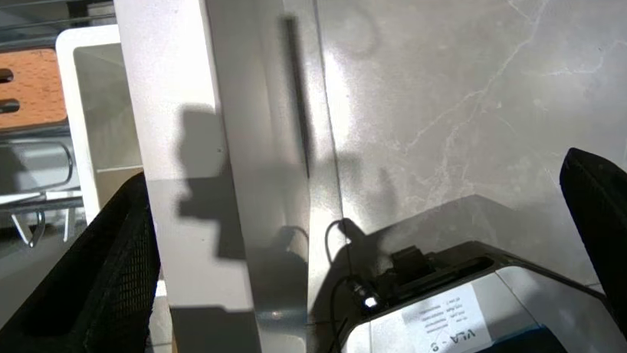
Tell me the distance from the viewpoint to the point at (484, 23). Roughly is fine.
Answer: 815 mm
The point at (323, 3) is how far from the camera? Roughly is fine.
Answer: 809 mm
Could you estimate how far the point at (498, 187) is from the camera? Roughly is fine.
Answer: 879 mm
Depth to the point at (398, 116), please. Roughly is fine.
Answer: 835 mm
